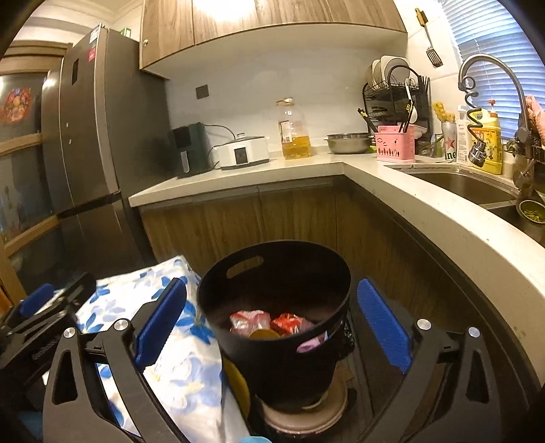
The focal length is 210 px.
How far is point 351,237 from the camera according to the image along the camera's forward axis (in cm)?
82.3

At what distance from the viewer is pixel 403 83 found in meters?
0.732

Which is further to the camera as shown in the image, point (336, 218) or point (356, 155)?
point (356, 155)

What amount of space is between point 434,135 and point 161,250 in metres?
1.485

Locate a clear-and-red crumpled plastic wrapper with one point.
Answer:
(249, 320)

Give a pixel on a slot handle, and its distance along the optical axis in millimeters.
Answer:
[312, 343], 220 millimeters

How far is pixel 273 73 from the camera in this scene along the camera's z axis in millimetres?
1093

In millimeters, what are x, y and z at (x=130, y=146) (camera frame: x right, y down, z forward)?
(-728, -398, 859)

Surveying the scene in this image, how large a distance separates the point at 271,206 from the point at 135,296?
600mm

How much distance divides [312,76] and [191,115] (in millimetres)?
838

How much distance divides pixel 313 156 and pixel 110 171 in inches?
39.51

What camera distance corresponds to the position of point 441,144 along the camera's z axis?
0.709 m

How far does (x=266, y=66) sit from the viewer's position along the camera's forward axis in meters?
1.077

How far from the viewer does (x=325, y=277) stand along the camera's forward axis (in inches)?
14.16

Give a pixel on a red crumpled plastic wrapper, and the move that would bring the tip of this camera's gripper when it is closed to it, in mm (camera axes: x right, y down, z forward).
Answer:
(288, 322), offset (29, 138, 213)

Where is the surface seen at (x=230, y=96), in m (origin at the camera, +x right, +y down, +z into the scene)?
(-0.268, -0.820, 1.171)

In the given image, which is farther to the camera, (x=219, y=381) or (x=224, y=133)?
(x=224, y=133)

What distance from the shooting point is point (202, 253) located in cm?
95.1

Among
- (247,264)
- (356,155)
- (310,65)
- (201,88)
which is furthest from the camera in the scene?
(201,88)

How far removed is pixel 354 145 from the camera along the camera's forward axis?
39.59 inches

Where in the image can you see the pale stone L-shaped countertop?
(392, 177)
